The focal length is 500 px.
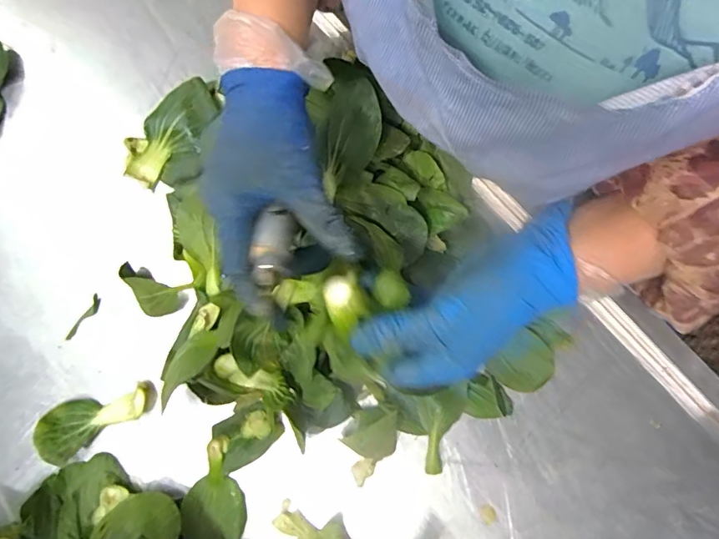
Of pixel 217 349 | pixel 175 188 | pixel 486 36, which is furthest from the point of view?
pixel 175 188

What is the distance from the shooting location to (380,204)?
374 mm

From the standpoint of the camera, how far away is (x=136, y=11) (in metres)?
0.466

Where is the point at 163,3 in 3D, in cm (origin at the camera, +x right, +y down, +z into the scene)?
(-18.3, -24.8, 46.4)

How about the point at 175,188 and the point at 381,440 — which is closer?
the point at 381,440

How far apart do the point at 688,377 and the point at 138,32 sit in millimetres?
552

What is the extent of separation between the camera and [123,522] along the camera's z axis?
14.20 inches

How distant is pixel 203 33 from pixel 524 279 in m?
0.376

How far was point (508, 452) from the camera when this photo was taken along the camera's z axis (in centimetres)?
39.0

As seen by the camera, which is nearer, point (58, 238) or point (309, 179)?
point (309, 179)

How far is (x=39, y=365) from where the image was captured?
41.3 cm

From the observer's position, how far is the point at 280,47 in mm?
281

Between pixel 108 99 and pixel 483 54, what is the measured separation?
36.4 centimetres

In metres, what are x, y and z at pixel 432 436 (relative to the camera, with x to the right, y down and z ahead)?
(0.055, 0.128, 0.380)

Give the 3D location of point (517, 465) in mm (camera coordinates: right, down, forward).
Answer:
(122, 152, 387)

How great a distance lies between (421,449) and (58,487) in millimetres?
281

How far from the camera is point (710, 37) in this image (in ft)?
0.550

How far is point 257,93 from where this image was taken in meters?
0.283

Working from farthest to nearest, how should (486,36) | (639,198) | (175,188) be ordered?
(175,188)
(639,198)
(486,36)

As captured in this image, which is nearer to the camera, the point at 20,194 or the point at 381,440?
the point at 381,440

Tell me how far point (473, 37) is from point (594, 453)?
1.062ft

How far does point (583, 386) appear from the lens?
395 millimetres

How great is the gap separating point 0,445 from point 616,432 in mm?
490
